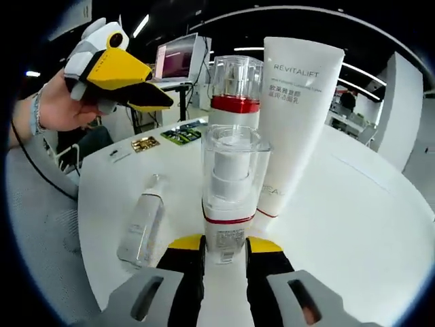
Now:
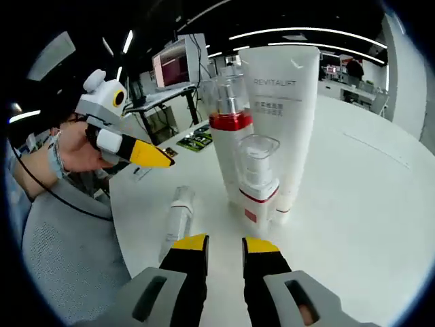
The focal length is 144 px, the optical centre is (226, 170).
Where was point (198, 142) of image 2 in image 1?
[183, 137]
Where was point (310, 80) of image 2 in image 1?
[331, 77]
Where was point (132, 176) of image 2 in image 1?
[108, 157]
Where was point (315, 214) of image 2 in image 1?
[302, 226]
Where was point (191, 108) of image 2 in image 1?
[181, 106]
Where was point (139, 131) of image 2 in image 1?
[124, 121]
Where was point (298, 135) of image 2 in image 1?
[310, 126]
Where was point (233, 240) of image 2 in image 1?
hidden
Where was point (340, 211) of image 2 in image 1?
[326, 227]
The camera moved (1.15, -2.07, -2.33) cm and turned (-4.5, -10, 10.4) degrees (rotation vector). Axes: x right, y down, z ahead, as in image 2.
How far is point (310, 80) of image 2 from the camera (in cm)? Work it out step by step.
Match in image 1: (331, 77)
Lens distortion: too large to triangulate
Depth ≈ 6.4 cm
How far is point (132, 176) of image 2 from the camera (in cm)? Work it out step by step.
Match in image 1: (108, 157)
Lens distortion: too large to triangulate
Depth ≈ 31.5 cm
